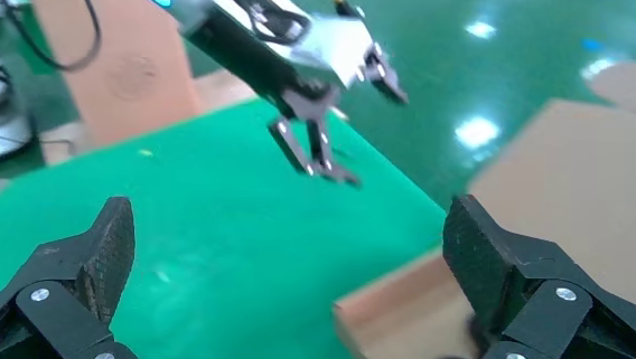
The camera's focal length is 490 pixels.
nearest to cam (the box at <567, 204>|point <48, 119>): the box at <567, 204>
the cardboard panel at <119, 37> z-depth: 1.11 meters
closer: point <573, 302> or point <283, 190>: point <573, 302>
